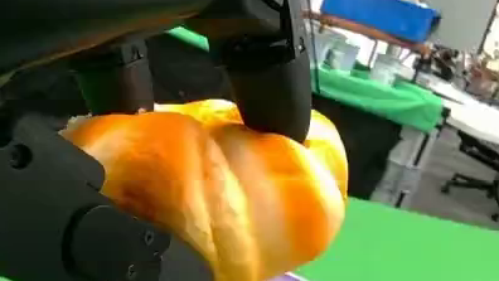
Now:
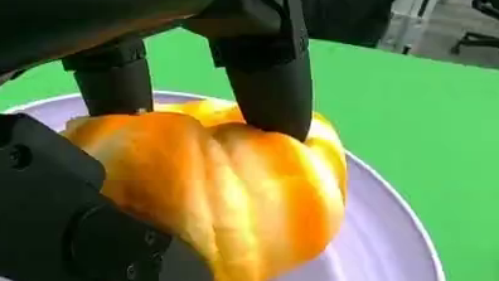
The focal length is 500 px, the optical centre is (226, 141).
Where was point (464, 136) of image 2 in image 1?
out of view
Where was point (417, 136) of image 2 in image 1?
out of view
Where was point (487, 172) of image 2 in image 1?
out of view
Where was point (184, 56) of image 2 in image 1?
hidden
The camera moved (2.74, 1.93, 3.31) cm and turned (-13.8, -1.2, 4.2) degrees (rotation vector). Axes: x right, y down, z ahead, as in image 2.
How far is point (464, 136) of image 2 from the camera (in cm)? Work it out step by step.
Same point in image 1: out of view, so can't triangulate
Estimated depth ≈ 36.0 cm
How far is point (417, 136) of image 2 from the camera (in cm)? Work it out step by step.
Same point in image 1: out of view, so can't triangulate
Estimated depth ≈ 34.5 cm
